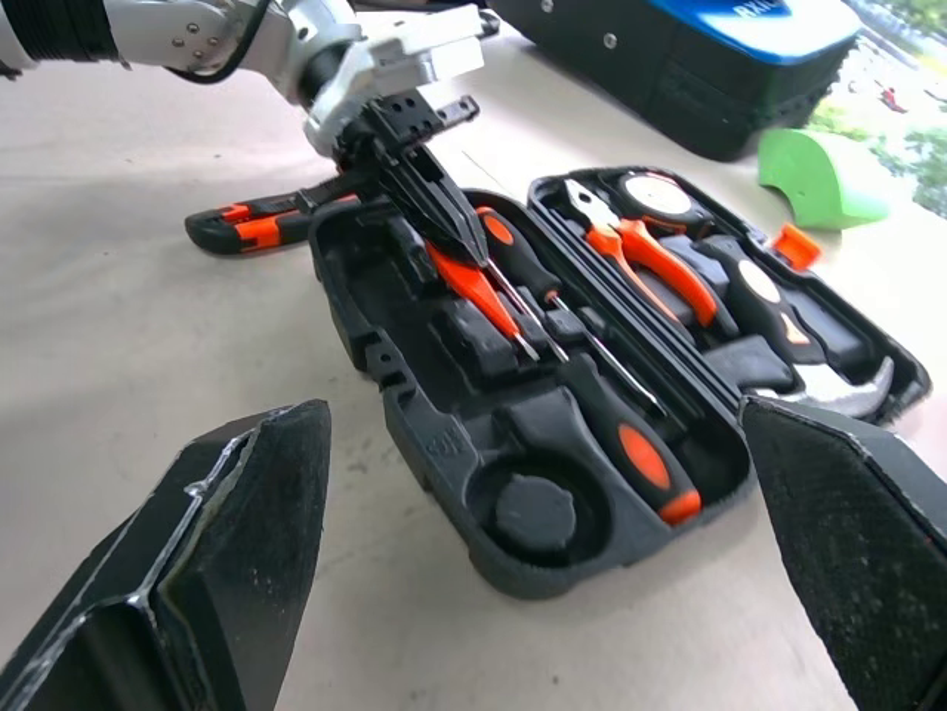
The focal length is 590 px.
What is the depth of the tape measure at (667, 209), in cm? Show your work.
Actual size ≈ 6.2 cm
Opposite edges: (627, 173), (694, 234)
Size in pixels = √((694 − 627)² + (234 − 173)²) = 91 px
Distance from the camera = focal length × actual size ÷ size in pixels = 590 × 6.2 ÷ 91 = 40.2 cm
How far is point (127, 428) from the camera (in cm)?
25.0
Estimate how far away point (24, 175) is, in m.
0.360
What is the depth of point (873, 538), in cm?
6.7
